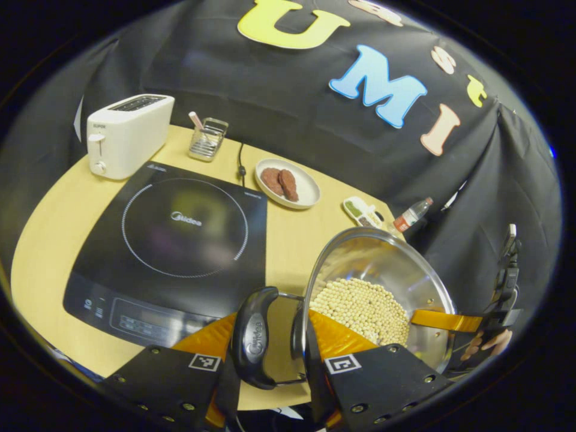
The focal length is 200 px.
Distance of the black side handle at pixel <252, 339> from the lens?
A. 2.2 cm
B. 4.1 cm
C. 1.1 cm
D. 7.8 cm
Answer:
D. 7.8 cm
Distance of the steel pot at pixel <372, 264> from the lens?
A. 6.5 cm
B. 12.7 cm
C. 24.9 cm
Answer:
C. 24.9 cm
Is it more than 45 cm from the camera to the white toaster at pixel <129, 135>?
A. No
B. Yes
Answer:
A. No
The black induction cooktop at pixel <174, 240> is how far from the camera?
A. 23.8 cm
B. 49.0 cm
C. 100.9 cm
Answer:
A. 23.8 cm
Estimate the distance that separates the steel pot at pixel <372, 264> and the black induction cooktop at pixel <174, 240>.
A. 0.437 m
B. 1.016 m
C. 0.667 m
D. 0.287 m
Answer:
D. 0.287 m
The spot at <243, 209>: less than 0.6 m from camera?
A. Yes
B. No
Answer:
A. Yes
